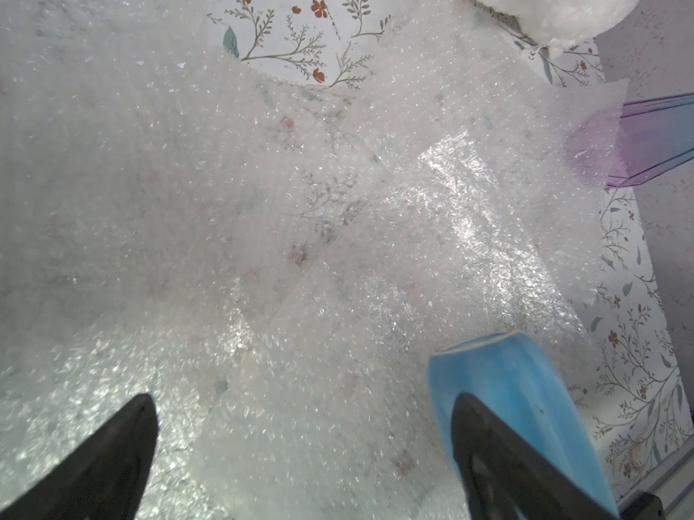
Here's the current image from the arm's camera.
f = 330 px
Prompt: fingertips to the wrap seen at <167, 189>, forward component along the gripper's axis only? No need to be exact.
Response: ~5 inches.

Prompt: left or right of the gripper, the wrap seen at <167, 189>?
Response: Left.

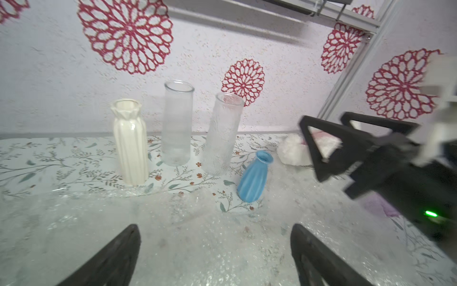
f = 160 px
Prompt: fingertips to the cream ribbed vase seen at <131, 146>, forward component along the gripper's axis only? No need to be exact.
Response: ~8 inches.

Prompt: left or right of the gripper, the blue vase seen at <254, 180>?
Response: Right.

